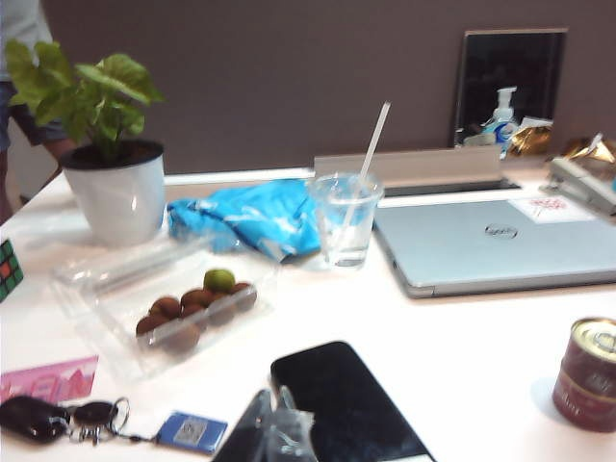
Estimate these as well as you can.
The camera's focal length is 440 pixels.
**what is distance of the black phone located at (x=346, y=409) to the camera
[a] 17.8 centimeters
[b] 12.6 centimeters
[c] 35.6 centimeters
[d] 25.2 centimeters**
c

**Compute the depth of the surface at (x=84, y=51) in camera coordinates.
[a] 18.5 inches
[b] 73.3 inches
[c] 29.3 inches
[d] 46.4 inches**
c

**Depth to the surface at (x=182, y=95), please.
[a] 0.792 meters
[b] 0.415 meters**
a

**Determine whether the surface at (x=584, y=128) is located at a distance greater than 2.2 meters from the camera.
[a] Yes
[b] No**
b

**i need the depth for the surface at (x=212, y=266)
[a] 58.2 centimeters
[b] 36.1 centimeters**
a

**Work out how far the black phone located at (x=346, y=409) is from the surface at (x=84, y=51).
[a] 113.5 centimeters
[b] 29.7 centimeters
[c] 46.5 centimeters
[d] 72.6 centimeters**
d

